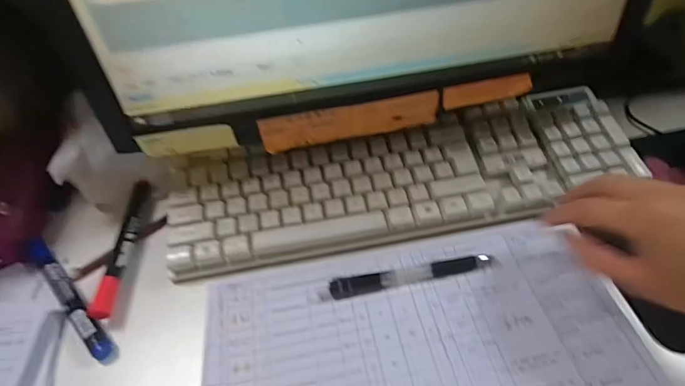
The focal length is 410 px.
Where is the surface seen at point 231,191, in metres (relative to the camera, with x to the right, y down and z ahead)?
(-0.101, -0.001, 0.370)

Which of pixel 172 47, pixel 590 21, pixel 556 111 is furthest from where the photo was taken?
pixel 556 111

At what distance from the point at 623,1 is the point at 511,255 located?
0.221 meters

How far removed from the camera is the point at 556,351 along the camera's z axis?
289 mm

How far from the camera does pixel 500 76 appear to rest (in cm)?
35.1

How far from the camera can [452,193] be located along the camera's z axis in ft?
1.176

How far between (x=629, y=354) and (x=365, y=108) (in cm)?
26.6

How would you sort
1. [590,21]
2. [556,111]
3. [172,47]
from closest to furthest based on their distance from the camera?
[172,47] < [590,21] < [556,111]

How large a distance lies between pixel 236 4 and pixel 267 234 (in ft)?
0.587

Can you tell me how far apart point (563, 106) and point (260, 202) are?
30.9cm

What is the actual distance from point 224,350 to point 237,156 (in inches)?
6.86

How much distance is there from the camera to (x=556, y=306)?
310 mm

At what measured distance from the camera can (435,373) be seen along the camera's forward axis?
28.4 cm

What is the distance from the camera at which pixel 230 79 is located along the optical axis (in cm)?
31.3

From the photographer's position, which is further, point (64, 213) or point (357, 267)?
point (64, 213)

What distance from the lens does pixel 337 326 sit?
0.314m

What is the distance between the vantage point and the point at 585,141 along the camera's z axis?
377mm

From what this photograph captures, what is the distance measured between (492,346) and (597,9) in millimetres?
277

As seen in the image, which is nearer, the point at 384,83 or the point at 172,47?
the point at 172,47

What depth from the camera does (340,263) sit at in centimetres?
35.0

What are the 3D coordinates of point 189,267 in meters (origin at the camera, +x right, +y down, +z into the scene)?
(-0.127, 0.062, 0.338)

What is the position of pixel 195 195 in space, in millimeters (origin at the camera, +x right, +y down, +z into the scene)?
(-133, 2, 367)

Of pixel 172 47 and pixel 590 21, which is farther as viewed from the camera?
pixel 590 21
